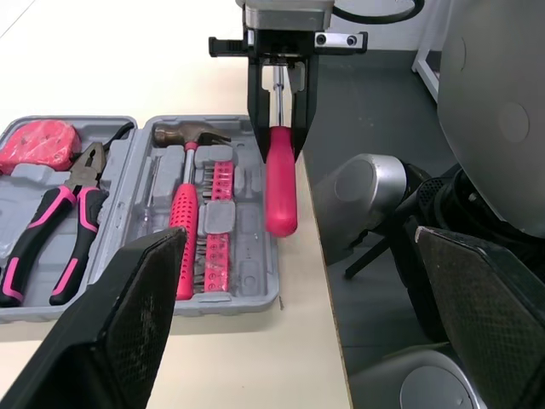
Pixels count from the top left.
Test: the pink dimpled handle located at (281, 192) width greater than 40 mm?

nope

Estimate how far from the lens the screwdriver handle located at (91, 198) is. Give it in millimeters. Number only.

263

How far are the screwdriver handle located at (91, 198) and the pink dimpled handle located at (281, 192) from each other? Give it in millimeters. Number only.

158

What's the depth to the pink dimpled handle located at (281, 192)? Give it in millimeters. Number only.

208

